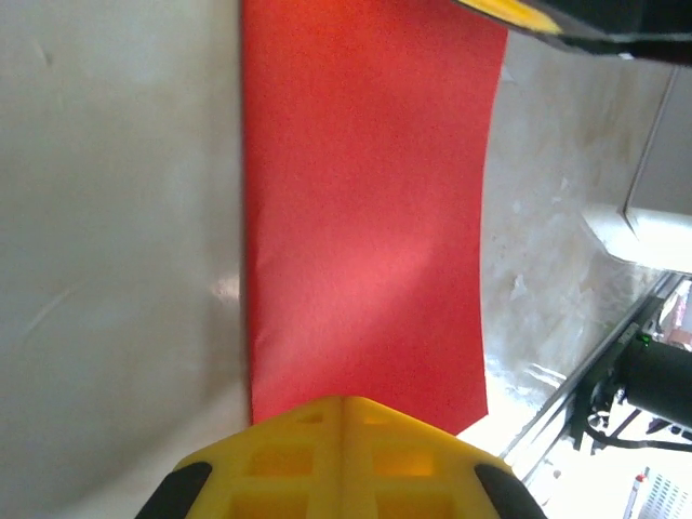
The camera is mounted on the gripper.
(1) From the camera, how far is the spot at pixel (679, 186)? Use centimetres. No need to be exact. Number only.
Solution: 27
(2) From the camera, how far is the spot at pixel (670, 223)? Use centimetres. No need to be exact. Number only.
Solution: 28
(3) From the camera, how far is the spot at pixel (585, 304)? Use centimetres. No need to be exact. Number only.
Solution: 28
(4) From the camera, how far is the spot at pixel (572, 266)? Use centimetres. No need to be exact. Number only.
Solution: 24
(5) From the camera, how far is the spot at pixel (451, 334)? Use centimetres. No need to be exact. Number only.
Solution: 16
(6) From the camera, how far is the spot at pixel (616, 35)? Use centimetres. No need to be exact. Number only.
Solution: 6
